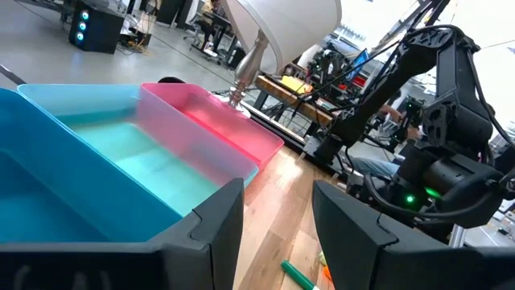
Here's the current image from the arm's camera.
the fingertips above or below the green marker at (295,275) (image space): above
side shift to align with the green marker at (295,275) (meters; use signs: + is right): 0.035
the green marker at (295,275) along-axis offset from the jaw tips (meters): 0.153
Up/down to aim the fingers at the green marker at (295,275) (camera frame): down
